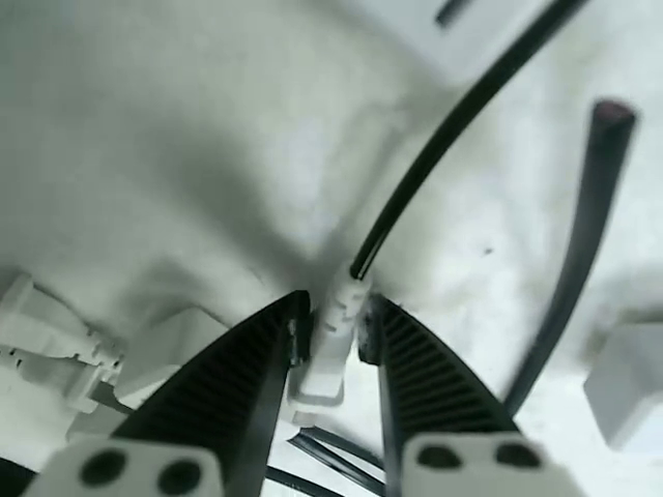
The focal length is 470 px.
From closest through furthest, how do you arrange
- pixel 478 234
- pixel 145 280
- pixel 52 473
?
pixel 52 473 → pixel 478 234 → pixel 145 280

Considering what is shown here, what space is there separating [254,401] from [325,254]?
36 mm

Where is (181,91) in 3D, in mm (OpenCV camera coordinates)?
(-29, -29, 87)

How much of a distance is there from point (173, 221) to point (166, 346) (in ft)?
0.113

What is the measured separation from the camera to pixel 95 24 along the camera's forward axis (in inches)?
3.16

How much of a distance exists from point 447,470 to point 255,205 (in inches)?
2.51

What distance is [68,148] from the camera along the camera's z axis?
98mm

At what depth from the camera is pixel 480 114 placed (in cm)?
8.4

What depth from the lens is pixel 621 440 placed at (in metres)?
0.111

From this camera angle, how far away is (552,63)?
77 millimetres

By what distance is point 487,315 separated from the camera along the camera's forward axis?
0.389ft

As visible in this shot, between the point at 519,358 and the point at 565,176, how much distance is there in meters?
0.059

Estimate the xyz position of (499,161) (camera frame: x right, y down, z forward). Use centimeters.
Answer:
(3.0, -1.7, 9.0)

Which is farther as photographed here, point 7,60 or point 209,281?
point 209,281

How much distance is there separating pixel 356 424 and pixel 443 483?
97mm

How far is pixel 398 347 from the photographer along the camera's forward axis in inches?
4.04

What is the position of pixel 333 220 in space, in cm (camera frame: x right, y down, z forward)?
(-0.2, -0.6, 10.3)

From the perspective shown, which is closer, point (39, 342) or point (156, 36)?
point (156, 36)

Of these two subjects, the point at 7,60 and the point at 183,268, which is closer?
the point at 7,60

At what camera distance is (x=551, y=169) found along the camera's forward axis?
0.090 metres

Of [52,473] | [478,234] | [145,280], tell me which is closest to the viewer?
[52,473]

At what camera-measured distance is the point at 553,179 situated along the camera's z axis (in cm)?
9.1

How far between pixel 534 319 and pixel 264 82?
85mm
